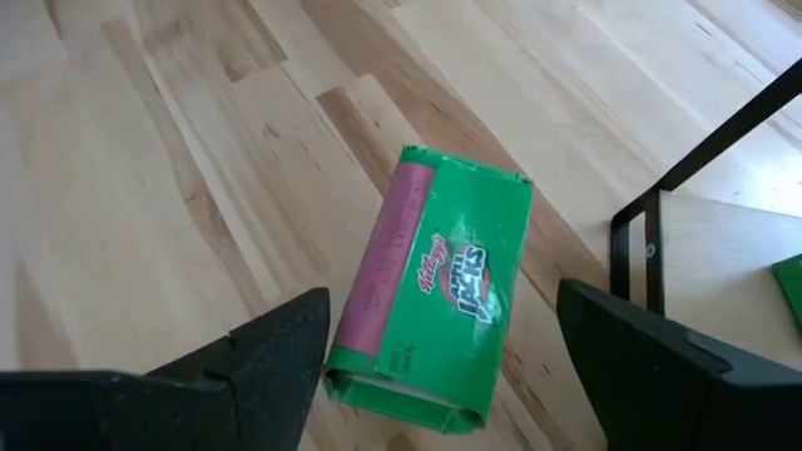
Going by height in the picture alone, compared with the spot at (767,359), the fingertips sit higher.
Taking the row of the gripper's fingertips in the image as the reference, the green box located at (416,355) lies below it.
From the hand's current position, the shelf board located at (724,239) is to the right.
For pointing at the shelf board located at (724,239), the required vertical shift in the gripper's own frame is down.
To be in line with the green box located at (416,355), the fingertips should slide 1 cm left.
